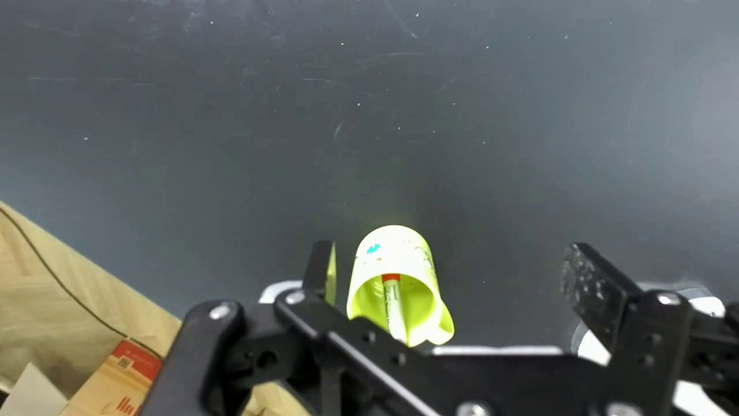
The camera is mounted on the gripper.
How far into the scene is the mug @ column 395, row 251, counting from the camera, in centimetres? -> 39.7
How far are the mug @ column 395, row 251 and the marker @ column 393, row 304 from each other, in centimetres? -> 5.0
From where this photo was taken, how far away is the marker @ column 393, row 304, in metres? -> 0.398
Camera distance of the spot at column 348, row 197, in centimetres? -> 44.4
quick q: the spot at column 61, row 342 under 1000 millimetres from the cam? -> no
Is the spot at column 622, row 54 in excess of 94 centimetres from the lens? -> no
